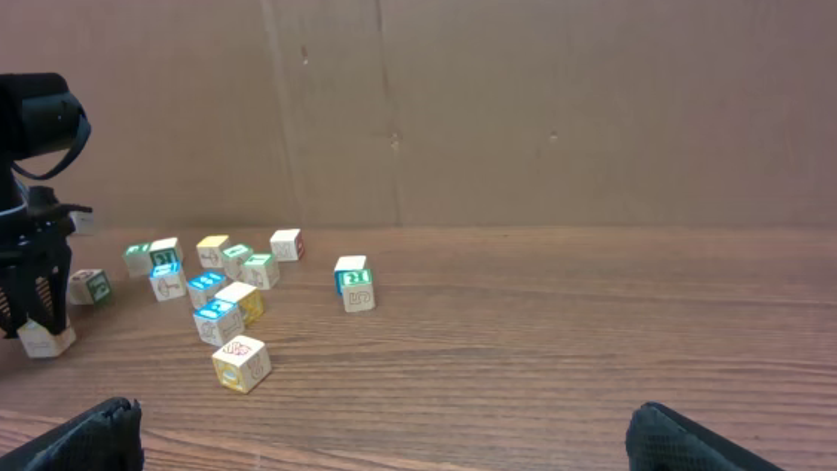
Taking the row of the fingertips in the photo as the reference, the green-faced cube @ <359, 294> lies above it.
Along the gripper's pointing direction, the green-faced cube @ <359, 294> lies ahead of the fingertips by 340 mm.
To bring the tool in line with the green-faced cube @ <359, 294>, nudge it left.
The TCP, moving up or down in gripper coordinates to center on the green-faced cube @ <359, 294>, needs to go 166 mm down.
